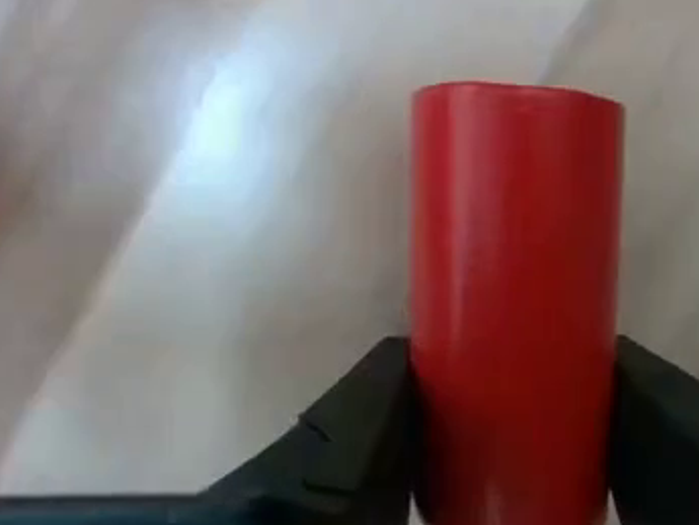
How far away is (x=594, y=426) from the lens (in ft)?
0.271

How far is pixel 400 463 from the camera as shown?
0.280 ft

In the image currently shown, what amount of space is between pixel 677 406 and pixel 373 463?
0.123ft

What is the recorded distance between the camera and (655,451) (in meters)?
0.074

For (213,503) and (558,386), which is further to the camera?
(558,386)

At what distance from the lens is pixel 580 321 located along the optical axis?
0.260ft

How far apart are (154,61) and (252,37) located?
15 millimetres

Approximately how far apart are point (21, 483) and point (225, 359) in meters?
0.040

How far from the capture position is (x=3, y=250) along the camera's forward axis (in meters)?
0.110

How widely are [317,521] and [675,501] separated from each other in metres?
0.042

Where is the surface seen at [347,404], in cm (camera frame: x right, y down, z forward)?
(0.0, 1.7, 8.2)

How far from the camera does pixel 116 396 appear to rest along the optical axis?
0.114m

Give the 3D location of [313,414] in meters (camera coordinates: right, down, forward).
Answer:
(-0.004, 0.018, 0.080)

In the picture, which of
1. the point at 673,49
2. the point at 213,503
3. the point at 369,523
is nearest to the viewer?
the point at 213,503

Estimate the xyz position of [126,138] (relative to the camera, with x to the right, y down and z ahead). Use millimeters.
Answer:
(-34, -19, 107)

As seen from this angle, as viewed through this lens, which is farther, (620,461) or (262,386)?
(262,386)

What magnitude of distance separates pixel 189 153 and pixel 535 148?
0.057m

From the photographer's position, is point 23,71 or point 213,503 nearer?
point 213,503

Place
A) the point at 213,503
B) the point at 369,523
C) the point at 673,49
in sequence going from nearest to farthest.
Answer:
1. the point at 213,503
2. the point at 369,523
3. the point at 673,49

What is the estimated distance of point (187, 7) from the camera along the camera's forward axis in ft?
0.341

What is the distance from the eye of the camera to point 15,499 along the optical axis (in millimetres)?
41

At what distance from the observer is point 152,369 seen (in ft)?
0.373

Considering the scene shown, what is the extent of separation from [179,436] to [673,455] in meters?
0.080
